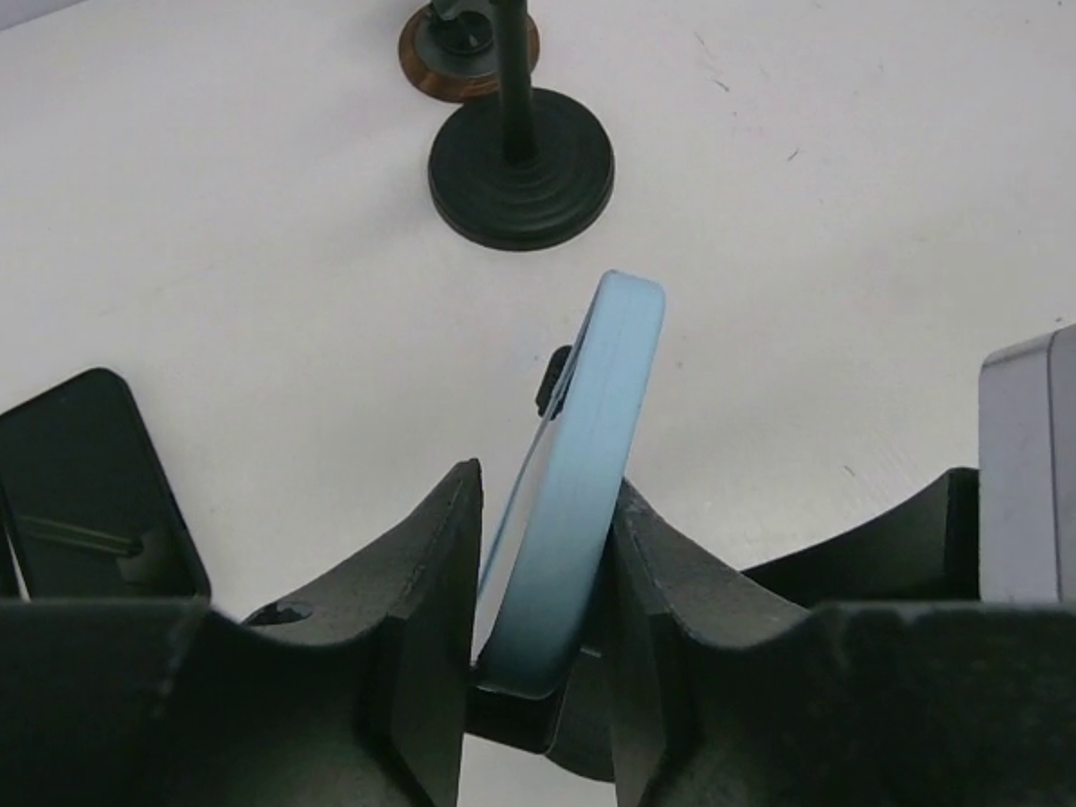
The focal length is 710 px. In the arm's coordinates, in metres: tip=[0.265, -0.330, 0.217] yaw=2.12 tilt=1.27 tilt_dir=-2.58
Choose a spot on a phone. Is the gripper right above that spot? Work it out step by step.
Phone: at (596, 387)
Going straight down, the gripper lands at: (556, 595)
Gap right in the image ≈ 0.011 m
Gap up in the image ≈ 0.007 m
Image right, in the arm's axes = (cos(yaw), sin(yaw)) = (cos(2.12), sin(2.12)) = (-0.522, 0.853)
Image up, in the arm's axes = (-sin(yaw), cos(yaw)) = (-0.853, -0.522)
Move = gap right × image right + gap up × image up = 0.011 × (-0.522, 0.853) + 0.007 × (-0.853, -0.522) = (-0.012, 0.006) m
New position = tip + move = (0.265, -0.330) + (-0.012, 0.006) = (0.253, -0.324) m
Distance to move = √((-0.012)² + 0.006²) = 0.013 m
Lined up (within 0.02 m)? 0.013 < 0.02, so yes
